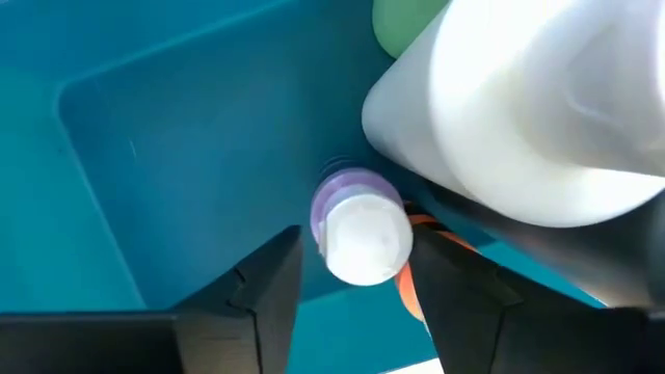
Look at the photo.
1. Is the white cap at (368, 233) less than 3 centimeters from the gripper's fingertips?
Yes.
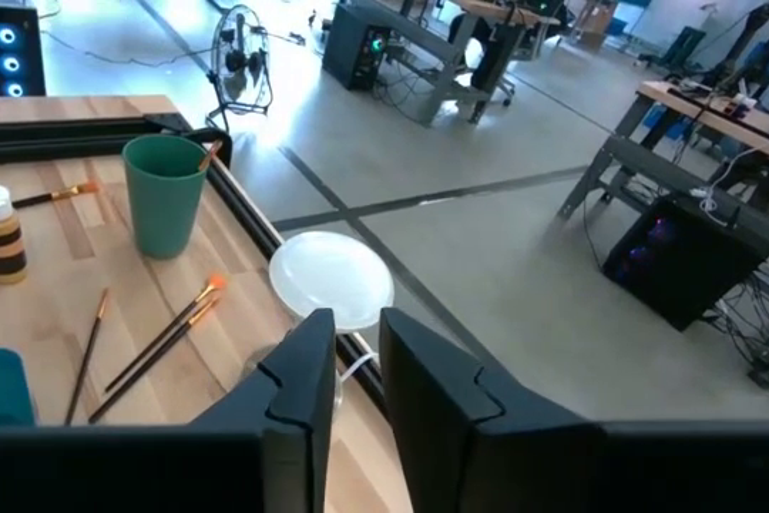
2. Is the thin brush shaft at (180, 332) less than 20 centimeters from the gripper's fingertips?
No.
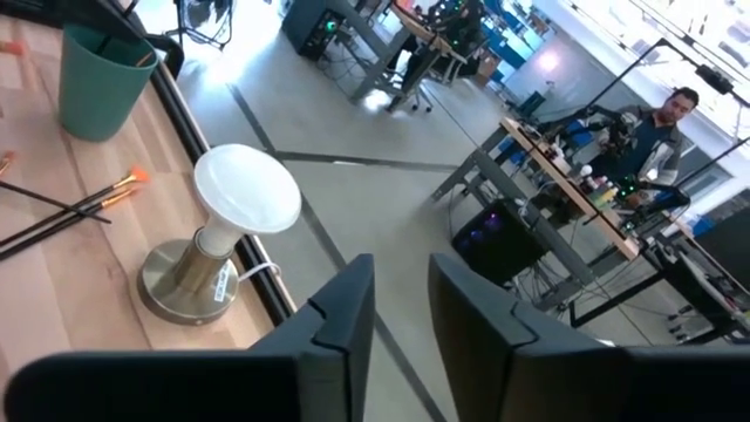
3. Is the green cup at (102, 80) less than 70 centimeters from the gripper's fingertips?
Yes.
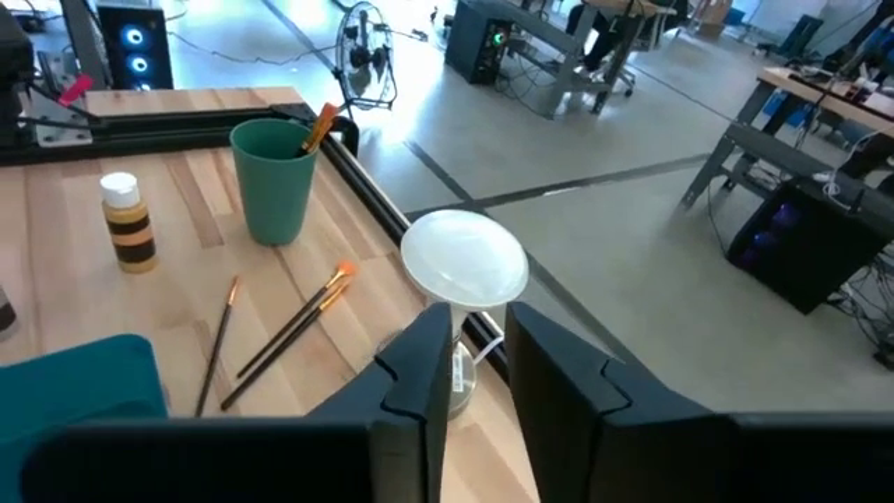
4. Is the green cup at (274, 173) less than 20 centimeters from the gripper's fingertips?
No.
